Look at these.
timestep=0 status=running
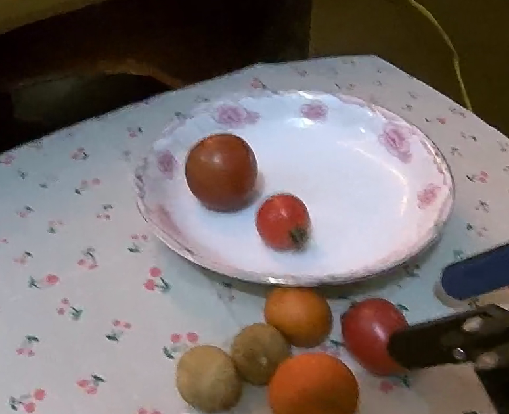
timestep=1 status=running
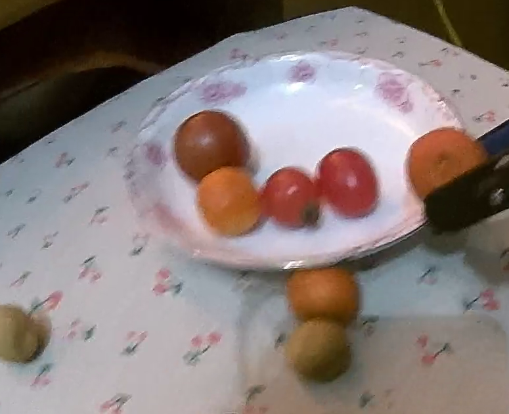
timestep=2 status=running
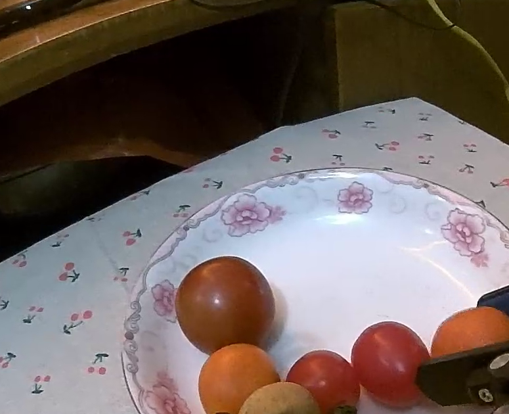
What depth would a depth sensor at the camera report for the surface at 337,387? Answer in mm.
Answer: 166 millimetres
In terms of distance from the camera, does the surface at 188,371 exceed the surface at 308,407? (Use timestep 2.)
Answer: yep
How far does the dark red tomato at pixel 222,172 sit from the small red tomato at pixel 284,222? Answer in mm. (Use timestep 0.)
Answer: 47 millimetres
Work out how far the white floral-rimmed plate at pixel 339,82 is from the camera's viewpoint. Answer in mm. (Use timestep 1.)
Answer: 310 millimetres
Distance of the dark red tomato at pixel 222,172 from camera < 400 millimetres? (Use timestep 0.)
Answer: yep
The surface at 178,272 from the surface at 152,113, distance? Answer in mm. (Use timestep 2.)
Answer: 188 millimetres
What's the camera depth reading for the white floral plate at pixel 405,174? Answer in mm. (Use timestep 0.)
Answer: 299 millimetres
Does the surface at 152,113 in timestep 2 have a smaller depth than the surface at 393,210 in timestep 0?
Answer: nope
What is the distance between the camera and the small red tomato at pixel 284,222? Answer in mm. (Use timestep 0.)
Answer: 248 millimetres
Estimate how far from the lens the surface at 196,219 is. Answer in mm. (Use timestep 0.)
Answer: 276 millimetres
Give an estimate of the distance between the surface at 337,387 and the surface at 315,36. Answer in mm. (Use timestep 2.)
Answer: 291 millimetres
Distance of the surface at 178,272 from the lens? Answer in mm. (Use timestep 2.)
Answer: 234 millimetres
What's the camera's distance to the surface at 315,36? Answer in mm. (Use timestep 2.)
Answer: 374 millimetres
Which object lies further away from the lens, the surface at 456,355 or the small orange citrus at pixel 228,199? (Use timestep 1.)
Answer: the small orange citrus at pixel 228,199
